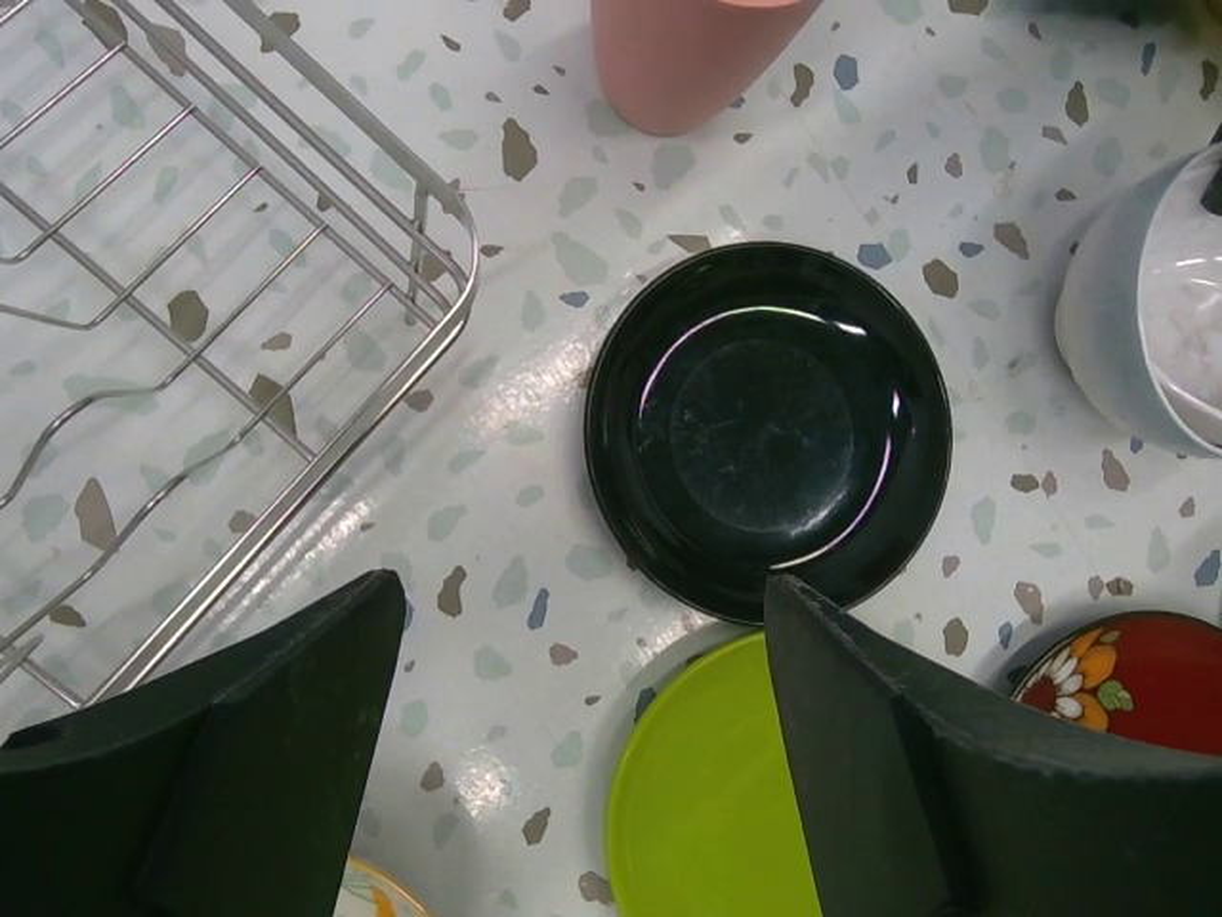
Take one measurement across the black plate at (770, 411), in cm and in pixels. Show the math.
Physical size ~ 14.9 cm
Edges: (589, 465), (945, 395)
Apparent size = sqrt((945 - 589)**2 + (465 - 395)**2) = 363 px
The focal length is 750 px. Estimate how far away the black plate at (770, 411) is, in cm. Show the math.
Depth = focal length * physical size / apparent size = 750 * 14.9 / 363 = 30.8 cm
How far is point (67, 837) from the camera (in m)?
0.06
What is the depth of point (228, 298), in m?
0.28
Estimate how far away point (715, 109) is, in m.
0.28
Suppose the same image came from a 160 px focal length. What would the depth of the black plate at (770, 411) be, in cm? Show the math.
Depth = focal length * physical size / apparent size = 160 * 14.9 / 363 = 6.6 cm
